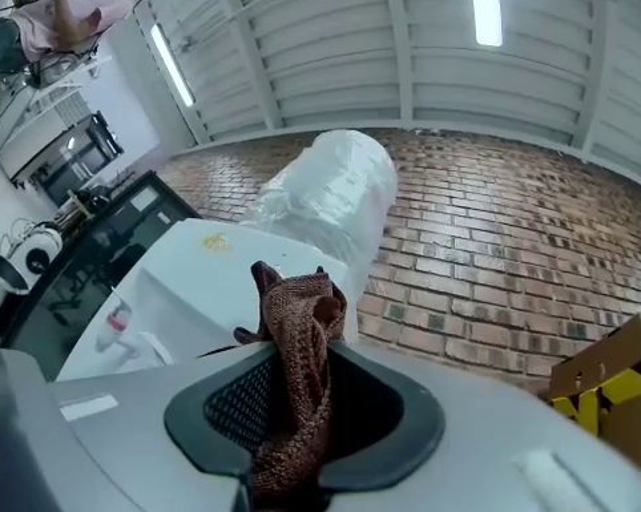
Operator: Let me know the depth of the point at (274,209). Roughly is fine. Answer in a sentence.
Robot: It's about 31 cm away.
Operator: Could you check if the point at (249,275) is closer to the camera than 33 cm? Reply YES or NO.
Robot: YES
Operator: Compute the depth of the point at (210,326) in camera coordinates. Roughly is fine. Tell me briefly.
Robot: Roughly 16 cm from the viewpoint.
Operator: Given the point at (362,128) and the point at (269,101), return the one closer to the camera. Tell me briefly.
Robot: the point at (362,128)
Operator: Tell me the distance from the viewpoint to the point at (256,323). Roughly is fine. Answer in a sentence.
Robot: I'd estimate 15 cm.
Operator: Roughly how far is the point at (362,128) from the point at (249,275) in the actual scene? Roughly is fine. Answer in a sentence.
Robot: My estimate is 176 cm.
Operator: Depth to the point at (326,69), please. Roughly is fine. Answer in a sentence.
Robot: The point at (326,69) sits about 153 cm away.
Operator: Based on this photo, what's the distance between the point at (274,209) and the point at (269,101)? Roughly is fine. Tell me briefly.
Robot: Around 240 cm, point to point.
